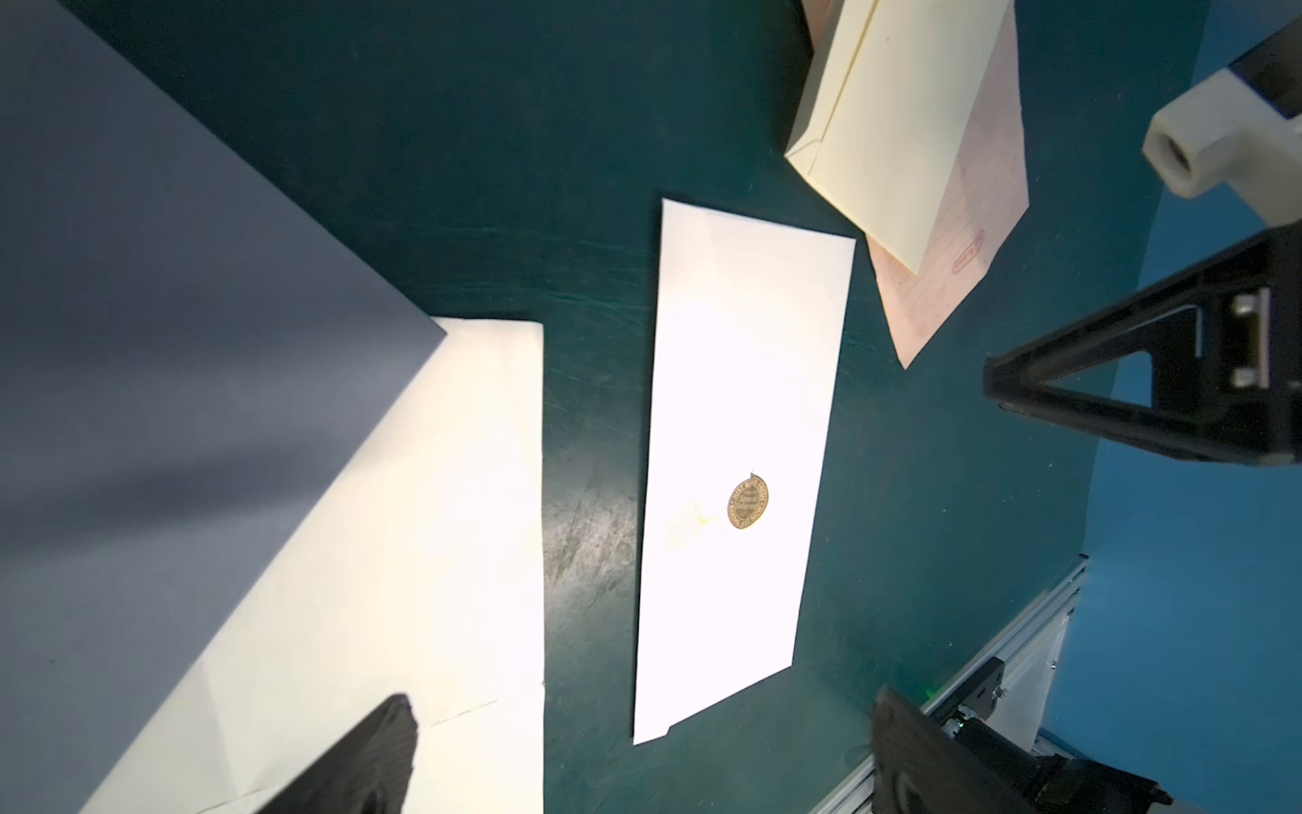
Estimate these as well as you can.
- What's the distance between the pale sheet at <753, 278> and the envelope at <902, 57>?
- Around 11.4 cm
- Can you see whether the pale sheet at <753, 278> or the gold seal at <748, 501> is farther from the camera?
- The gold seal
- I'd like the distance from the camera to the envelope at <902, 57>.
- Around 19.5 cm
